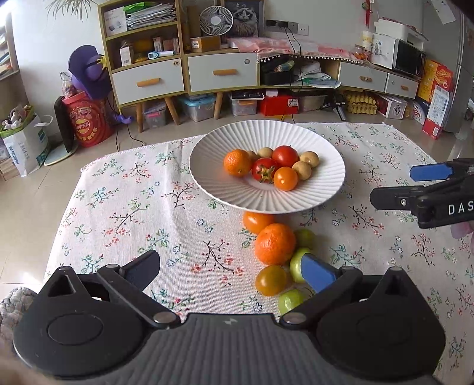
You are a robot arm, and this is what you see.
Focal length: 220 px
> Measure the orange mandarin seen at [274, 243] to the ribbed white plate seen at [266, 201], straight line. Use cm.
6.3 centimeters
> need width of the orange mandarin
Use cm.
4.0 centimeters
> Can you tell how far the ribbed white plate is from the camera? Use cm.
24.9 centimeters
